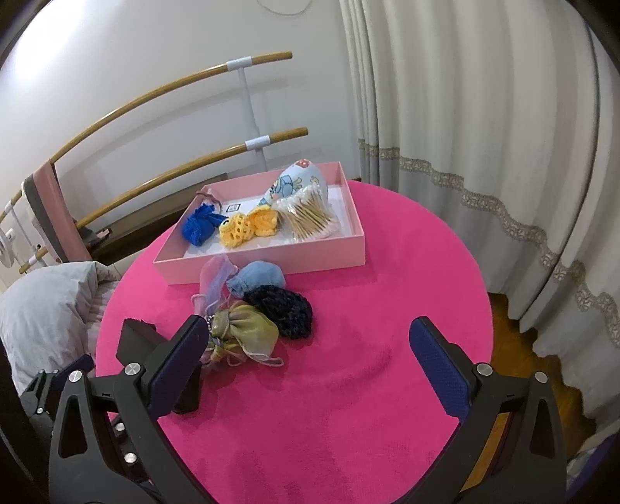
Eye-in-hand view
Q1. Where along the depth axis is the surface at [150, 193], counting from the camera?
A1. About 1378 mm

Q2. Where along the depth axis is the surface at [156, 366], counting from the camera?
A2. About 67 mm

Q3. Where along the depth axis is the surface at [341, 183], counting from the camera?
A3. About 442 mm

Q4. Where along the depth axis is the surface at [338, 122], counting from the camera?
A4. About 1658 mm

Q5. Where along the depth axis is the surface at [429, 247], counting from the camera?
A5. About 298 mm

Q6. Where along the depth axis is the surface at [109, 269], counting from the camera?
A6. About 609 mm

